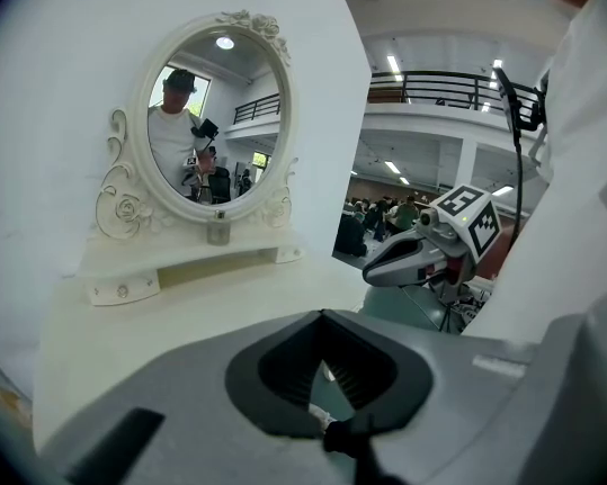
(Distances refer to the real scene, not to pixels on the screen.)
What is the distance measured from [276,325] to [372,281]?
6.34 inches

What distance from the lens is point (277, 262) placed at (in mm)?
669

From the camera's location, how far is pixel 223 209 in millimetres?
532

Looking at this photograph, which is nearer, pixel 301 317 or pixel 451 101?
pixel 301 317

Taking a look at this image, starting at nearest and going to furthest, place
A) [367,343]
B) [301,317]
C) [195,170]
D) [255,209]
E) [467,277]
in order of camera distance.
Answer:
[367,343]
[301,317]
[467,277]
[195,170]
[255,209]

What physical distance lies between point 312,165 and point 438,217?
72.5 centimetres

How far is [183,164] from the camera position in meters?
0.409

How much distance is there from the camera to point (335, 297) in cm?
53.5

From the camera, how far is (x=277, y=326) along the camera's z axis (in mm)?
87

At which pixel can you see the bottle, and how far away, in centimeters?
[217,234], 47.9 centimeters

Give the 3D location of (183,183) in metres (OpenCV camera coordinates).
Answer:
(-0.354, -0.166, 0.426)

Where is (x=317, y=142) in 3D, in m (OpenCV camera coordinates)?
(0.063, -0.501, 0.765)

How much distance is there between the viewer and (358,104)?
0.931 metres

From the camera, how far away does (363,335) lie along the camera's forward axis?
0.250 feet

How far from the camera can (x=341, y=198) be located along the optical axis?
120.4 centimetres

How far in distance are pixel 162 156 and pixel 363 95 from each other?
1.300 m

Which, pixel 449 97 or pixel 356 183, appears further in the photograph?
pixel 356 183

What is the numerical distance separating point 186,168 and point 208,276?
0.329 m
